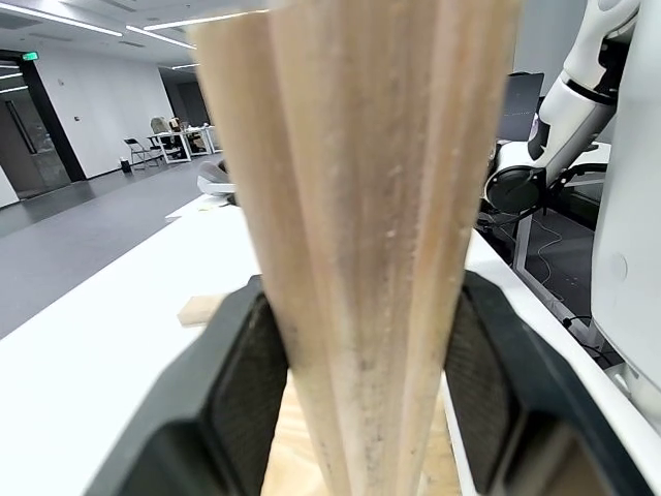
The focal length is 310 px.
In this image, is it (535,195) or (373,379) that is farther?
(535,195)

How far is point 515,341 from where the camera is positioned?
6.0 centimetres

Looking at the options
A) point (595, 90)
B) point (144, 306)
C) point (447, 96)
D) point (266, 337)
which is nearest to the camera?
point (447, 96)

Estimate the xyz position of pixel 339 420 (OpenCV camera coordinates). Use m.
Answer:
(-0.003, 0.043, 0.085)

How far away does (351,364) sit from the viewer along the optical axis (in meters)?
0.073

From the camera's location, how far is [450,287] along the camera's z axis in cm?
6.8

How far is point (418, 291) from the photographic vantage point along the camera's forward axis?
6.5cm

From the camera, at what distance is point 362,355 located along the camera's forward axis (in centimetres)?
7.2

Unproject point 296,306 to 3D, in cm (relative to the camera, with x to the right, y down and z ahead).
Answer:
(-1.1, 0.9, 6.8)

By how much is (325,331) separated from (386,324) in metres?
0.014

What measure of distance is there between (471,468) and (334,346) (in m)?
0.041

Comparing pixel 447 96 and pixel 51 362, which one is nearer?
pixel 447 96

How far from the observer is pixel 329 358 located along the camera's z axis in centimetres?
7.4

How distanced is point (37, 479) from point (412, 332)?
0.317 metres

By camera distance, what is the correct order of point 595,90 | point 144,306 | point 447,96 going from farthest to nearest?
point 144,306 > point 595,90 > point 447,96

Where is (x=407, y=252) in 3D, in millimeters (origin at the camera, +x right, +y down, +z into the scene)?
(11, -2, 60)

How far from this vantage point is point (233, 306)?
0.070 meters

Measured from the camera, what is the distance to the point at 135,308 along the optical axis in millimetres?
413

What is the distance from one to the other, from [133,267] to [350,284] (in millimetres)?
584

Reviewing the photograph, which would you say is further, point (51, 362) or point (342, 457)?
point (51, 362)

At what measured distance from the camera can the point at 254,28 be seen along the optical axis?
1.78 inches

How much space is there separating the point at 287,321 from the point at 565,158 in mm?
402

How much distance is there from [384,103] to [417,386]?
0.218 feet
